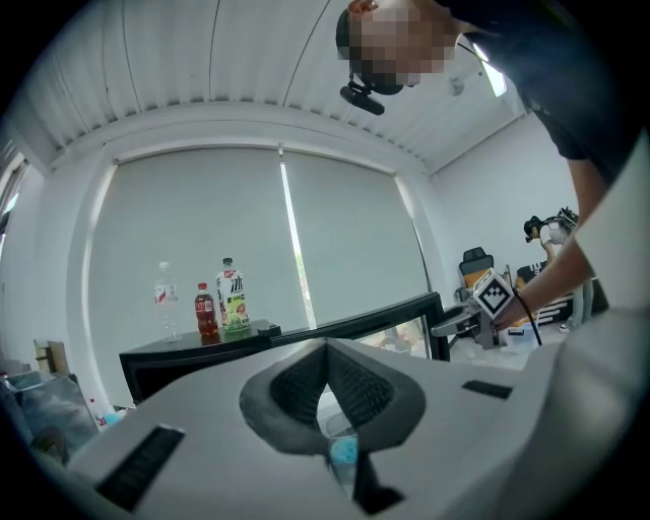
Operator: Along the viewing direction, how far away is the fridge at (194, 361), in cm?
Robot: 22.6 cm.
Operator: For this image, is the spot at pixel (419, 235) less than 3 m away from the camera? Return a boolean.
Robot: True
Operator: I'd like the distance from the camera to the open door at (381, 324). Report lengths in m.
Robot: 0.292 m.
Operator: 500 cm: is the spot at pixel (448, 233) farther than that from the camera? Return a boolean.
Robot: False
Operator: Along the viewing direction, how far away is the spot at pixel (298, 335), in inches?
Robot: 10.6 in.
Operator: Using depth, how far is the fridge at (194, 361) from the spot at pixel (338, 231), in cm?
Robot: 132.7 cm.
